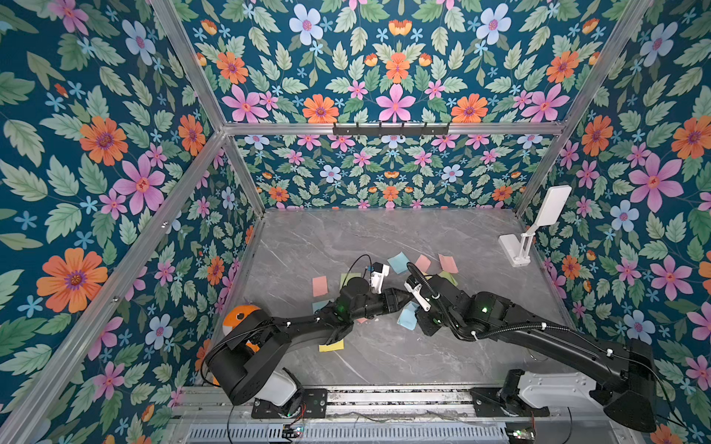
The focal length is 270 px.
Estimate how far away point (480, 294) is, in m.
0.549
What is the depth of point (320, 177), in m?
1.123
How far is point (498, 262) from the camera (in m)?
1.050
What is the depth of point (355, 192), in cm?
119.6
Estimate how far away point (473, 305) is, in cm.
54.0
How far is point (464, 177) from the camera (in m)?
1.126
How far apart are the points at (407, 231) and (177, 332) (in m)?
0.849
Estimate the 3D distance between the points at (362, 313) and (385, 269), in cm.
14.4
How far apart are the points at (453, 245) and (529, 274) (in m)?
0.294
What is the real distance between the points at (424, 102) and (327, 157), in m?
0.414
